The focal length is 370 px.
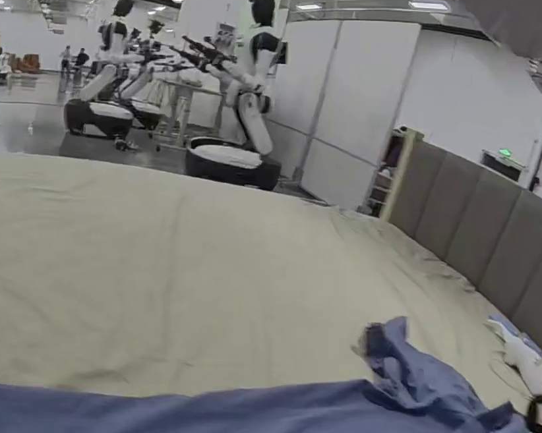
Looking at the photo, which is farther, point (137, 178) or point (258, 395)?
point (137, 178)

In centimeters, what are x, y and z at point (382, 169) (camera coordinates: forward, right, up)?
(309.3, 92.5, 40.4)

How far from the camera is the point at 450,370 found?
0.509m

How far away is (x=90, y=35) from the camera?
650.4 centimetres

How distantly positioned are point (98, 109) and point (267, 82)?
1.874m

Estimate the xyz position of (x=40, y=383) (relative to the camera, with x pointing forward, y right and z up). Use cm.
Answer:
(23.6, -17.9, -13.2)

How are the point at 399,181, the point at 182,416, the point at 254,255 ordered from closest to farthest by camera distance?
the point at 182,416
the point at 254,255
the point at 399,181

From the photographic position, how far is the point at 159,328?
1.217ft

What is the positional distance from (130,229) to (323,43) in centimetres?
376.0

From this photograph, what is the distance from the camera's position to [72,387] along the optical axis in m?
0.248

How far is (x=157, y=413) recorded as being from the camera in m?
0.259

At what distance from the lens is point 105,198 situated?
2.259ft

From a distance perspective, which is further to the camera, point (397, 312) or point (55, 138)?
point (55, 138)

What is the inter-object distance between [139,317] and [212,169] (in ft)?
7.844

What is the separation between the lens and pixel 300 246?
818mm

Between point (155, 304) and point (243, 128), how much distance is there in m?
2.629

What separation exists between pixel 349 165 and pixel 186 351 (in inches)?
124.66

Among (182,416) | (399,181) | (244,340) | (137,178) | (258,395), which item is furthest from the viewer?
(399,181)

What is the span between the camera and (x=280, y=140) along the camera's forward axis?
4.319 metres

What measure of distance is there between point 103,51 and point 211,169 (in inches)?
77.93

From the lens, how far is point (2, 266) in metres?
0.362

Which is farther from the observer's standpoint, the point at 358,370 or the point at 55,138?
the point at 55,138

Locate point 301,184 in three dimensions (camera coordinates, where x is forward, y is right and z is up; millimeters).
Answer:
(3910, 320, 323)
